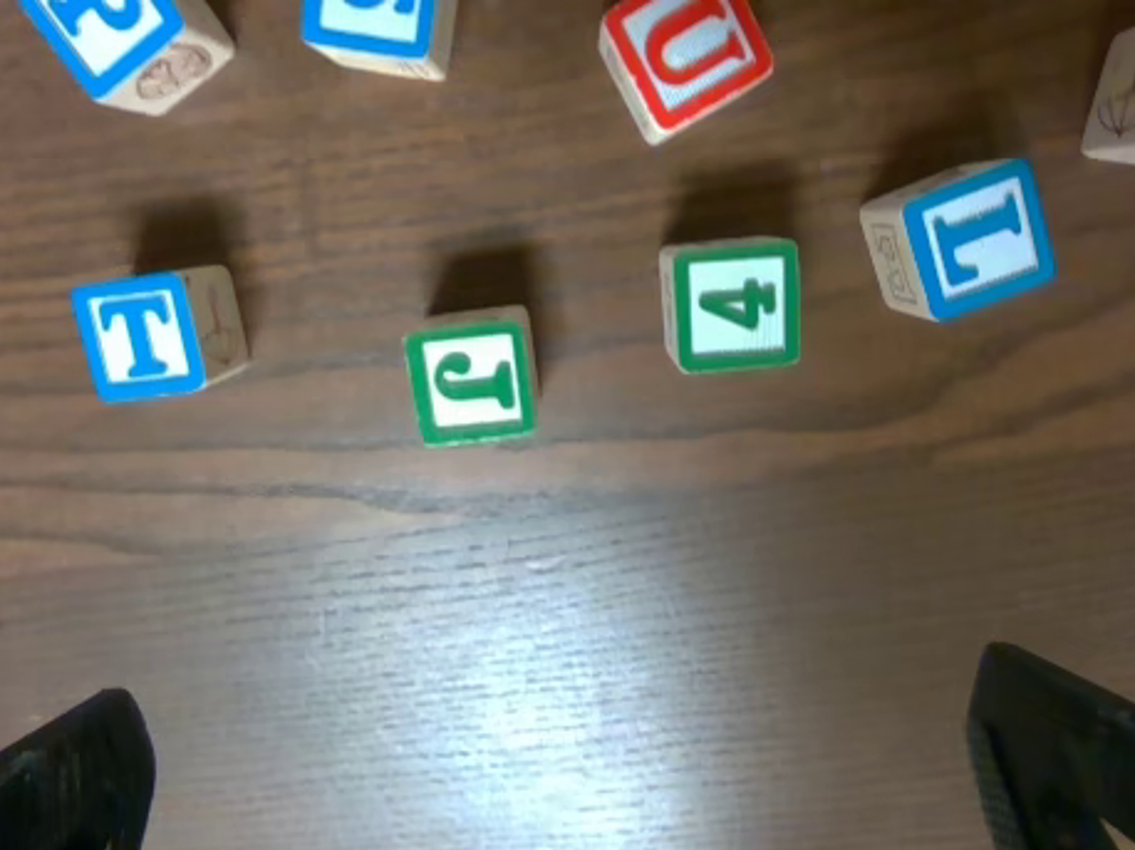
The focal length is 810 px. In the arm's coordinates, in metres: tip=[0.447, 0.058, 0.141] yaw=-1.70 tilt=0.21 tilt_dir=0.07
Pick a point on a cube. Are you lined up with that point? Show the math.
Cube: at (957, 234)
Spot straight below the gripper: (559, 452)
Gap right in the image ≈ 0.094 m
Gap up in the image ≈ 0.063 m
Image right, in the arm's axes = (cos(yaw), sin(yaw)) = (cos(-1.70), sin(-1.70)) = (-0.129, -0.992)
Image up, in the arm's axes = (-sin(yaw), cos(yaw)) = (0.992, -0.129)
Move = gap right * image right + gap up * image up = 0.094 * (-0.129, -0.992) + 0.063 * (0.992, -0.129) = (0.050, -0.101) m
New position = tip + move = (0.447, 0.058) + (0.050, -0.101) = (0.497, -0.043) m
Length of the move = sqrt(0.050^2 + (-0.101)^2) = 0.113 m
Lined up (within 0.02 m)? 0.113 >= 0.02, so no
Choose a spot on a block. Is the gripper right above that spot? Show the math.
Block: at (159, 323)
Spot straight below the gripper: (559, 452)
Gap right in the image ≈ -0.102 m
Gap up in the image ≈ 0.039 m
Image right, in the arm's axes = (cos(yaw), sin(yaw)) = (cos(-1.70), sin(-1.70)) = (-0.129, -0.992)
Image up, in the arm's axes = (-sin(yaw), cos(yaw)) = (0.992, -0.129)
Move = gap right * image right + gap up * image up = -0.102 * (-0.129, -0.992) + 0.039 * (0.992, -0.129) = (0.052, 0.096) m
New position = tip + move = (0.447, 0.058) + (0.052, 0.096) = (0.499, 0.154) m
Length of the move = sqrt(0.052^2 + 0.096^2) = 0.109 m
Lined up (within 0.02 m)? 0.109 >= 0.02, so no
